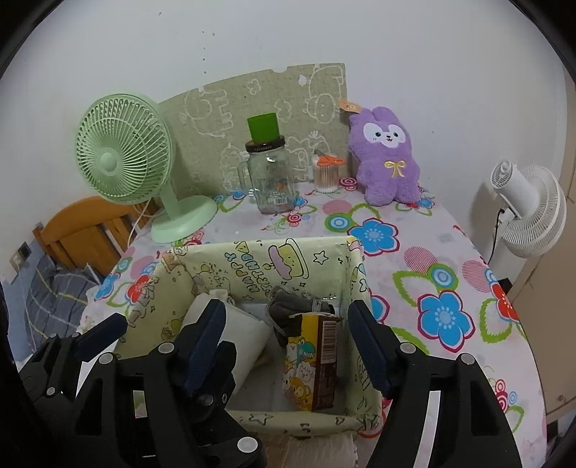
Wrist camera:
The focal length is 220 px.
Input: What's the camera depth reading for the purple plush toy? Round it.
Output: roughly 36 centimeters
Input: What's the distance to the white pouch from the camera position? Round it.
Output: roughly 18 centimeters
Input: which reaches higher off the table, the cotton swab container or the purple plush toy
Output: the purple plush toy
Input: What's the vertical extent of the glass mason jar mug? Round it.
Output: roughly 12 centimeters
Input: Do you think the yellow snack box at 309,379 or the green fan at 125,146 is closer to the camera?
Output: the yellow snack box
